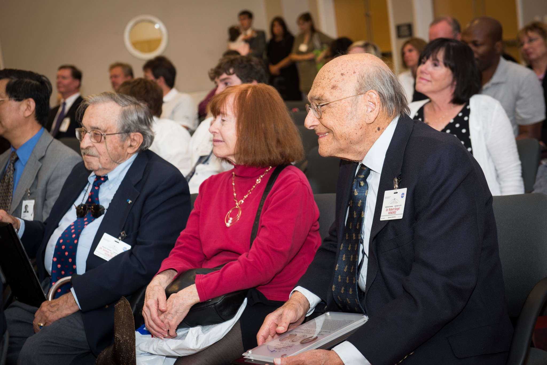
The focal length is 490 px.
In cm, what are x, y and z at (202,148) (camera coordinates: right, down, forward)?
(-48, -23, 334)

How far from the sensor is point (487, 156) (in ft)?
9.02

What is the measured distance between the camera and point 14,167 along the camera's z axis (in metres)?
3.01

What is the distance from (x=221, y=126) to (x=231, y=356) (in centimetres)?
94

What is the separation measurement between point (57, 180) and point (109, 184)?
552 mm

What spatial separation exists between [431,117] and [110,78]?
5.60 meters

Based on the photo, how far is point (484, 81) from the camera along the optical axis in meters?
4.04

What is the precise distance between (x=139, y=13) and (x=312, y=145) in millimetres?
7542

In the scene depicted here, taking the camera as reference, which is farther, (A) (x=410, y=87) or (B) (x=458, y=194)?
(A) (x=410, y=87)

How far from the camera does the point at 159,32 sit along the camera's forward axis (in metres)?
10.2

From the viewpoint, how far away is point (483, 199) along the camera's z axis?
1.41 metres

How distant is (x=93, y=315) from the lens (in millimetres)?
2146

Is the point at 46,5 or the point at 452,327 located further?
the point at 46,5

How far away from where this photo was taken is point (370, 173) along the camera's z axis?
1625 mm

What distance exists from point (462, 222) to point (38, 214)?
7.66ft

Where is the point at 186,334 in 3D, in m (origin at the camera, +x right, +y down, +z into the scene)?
(-0.32, 0.55, 1.78)

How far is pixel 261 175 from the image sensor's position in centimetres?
208

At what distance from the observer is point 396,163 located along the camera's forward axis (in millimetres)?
1478

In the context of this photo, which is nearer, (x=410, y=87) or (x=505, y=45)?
(x=410, y=87)

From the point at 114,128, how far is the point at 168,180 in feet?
1.31

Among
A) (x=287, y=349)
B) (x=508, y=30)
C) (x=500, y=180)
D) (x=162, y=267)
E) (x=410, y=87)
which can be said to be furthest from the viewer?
(x=508, y=30)

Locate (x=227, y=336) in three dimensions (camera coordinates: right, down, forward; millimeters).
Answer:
(-170, 573, 1825)

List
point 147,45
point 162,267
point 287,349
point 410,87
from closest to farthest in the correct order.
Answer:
point 287,349 < point 162,267 < point 410,87 < point 147,45
